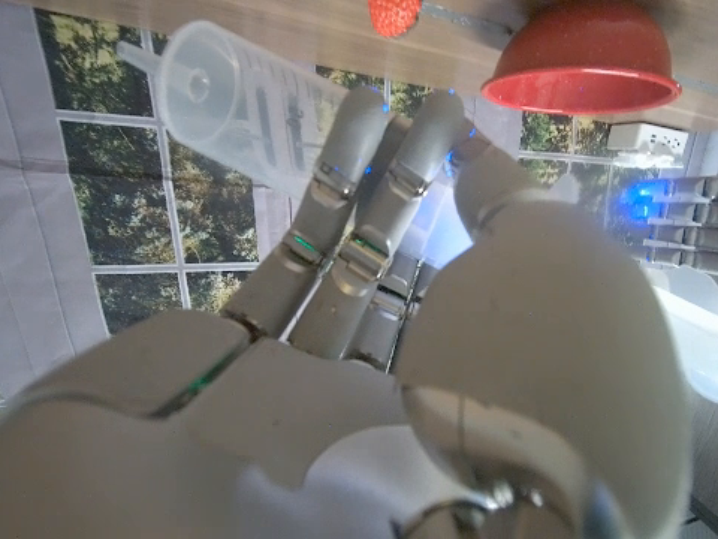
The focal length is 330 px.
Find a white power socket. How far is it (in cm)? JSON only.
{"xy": [634, 136], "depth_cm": 64.3}
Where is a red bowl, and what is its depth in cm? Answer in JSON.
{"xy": [585, 60], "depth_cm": 23.4}
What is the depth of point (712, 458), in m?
1.578
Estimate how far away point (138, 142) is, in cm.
47.1
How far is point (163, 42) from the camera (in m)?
0.446
